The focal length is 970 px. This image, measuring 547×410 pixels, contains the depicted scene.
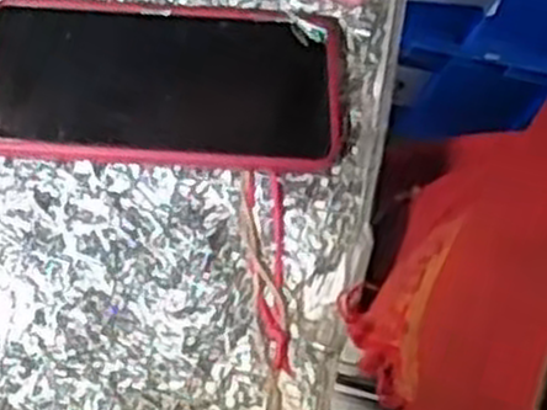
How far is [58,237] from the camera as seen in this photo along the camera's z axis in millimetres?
415

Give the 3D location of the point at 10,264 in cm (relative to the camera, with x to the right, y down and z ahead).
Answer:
(-11.2, 2.5, 40.4)

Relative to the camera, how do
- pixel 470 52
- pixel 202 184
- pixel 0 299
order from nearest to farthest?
pixel 0 299
pixel 202 184
pixel 470 52

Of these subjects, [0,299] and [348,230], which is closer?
[0,299]

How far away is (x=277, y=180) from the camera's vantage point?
17.64 inches

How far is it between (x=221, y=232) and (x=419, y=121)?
72.6cm

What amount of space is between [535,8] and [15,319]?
651mm

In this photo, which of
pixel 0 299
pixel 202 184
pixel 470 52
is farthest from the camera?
pixel 470 52

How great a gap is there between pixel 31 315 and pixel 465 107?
0.788 m

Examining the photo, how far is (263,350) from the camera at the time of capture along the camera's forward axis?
0.426 meters

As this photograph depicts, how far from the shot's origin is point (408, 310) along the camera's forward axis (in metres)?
0.381

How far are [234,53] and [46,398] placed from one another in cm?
22.0

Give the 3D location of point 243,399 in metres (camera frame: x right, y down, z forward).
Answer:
(-0.013, 0.084, 0.420)

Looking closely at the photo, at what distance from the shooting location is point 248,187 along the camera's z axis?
1.467 feet

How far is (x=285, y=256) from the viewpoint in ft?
1.450

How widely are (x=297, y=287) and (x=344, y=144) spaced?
7.0cm

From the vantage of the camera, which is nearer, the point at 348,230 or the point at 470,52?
the point at 348,230

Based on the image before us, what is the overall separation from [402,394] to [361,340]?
2.7 centimetres

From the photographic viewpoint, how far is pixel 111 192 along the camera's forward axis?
1.408 feet

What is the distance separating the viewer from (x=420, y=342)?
1.194ft

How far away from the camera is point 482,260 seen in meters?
0.348

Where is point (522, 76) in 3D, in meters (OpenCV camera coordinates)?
(0.247, -0.128, 1.019)
